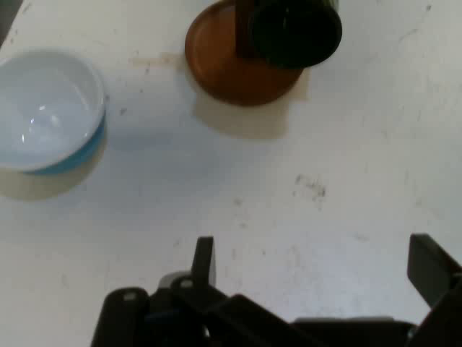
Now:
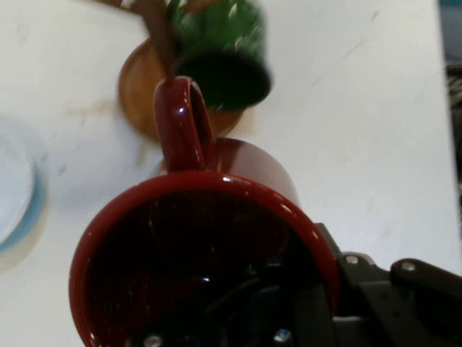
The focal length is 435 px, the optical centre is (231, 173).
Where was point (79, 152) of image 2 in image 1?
[140, 97]
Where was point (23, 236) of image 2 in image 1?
[80, 165]
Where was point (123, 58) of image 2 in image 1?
[190, 19]
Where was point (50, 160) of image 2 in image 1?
[112, 101]
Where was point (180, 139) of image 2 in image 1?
moved
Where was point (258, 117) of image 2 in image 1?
[313, 85]
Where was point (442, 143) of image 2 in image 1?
out of view
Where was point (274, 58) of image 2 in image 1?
hidden
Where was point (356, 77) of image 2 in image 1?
[410, 60]
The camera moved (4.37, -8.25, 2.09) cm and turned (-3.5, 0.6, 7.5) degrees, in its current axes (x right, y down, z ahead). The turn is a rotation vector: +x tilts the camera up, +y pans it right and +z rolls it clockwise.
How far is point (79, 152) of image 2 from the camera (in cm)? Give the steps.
Match in image 1: (140, 97)
Lens distortion: small
Without the rotation = (140, 97) rotated by (3.5, -0.6, -7.5) degrees = (123, 82)
Disparity in y = 82 - 152 = -70 px
Pixels from centre = 82 - 173 = -91 px
Depth = (focal length * move down - pixels from centre * move ahead) / disparity = (435 * (-8.25) - (-91) * 2.09) / (-70) = (-3588.75 - (-190.19)) / (-70) = -3398.56 / (-70) = 48.6 cm
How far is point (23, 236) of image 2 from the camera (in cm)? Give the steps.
Match in image 1: (80, 165)
Lens distortion: small
Without the rotation = (80, 165) rotated by (3.5, -0.6, -7.5) degrees = (73, 159)
Disparity in y = 159 - 236 = -77 px
Pixels from centre = 159 - 173 = -14 px
Depth = (focal length * move down - pixels from centre * move ahead) / disparity = (435 * (-8.25) - (-14) * 2.09) / (-77) = (-3588.75 - (-29.26)) / (-77) = -3559.49 / (-77) = 46.2 cm
